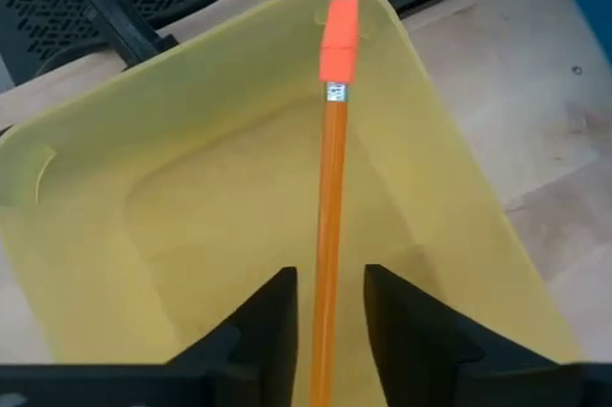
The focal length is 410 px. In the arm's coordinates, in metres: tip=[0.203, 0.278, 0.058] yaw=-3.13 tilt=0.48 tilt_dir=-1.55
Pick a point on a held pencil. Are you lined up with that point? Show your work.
Held pencil: pixel (328, 221)
Spot straight below the gripper: (325, 282)
Error right in the picture ~ 0.001 m
Error up in the picture ~ 0.018 m
Picture right, in the arm's axes = (cos(yaw), sin(yaw)) = (cos(-3.13), sin(-3.13)) = (-1.000, -0.012)
Picture up, in the arm's axes = (-sin(yaw), cos(yaw)) = (0.012, -1.000)
Move = error right * picture right + error up * picture up = 0.001 * (-1.000, -0.012) + 0.018 * (0.012, -1.000) = (-0.001, -0.018) m
New position = tip + move = (0.203, 0.278) + (-0.001, -0.018) = (0.202, 0.260) m
Distance to move = sqrt((-0.001)**2 + (-0.018)**2) = 0.018 m
Lined up (within 0.02 m)? 0.018 < 0.02, so yes
